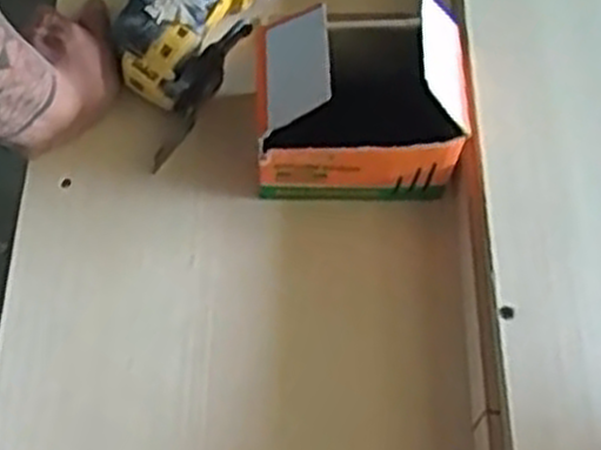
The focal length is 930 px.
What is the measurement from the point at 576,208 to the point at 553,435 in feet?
0.46

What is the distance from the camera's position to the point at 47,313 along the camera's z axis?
60.1 cm

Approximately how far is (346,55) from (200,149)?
13.3cm

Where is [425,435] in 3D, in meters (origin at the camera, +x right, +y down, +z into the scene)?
(0.075, 0.131, 0.598)

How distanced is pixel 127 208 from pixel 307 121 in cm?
14.6

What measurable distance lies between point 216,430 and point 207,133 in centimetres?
21.8

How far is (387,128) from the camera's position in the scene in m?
0.58

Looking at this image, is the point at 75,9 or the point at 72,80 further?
the point at 75,9

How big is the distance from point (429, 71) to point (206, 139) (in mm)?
180

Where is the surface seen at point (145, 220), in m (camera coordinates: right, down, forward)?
(-0.108, -0.003, 0.636)

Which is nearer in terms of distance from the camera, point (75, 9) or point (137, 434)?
point (137, 434)

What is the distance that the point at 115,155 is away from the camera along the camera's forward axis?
25.43 inches

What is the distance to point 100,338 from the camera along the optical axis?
0.60m

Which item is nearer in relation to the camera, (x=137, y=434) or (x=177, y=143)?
(x=137, y=434)

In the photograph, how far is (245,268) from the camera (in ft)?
2.06

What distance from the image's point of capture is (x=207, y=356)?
607 mm

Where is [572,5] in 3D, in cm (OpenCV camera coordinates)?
(19.4, -16.0, 70.7)

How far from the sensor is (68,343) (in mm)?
595

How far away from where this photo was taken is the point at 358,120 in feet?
1.93

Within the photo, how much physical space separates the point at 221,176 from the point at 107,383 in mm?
175

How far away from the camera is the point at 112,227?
0.63 metres
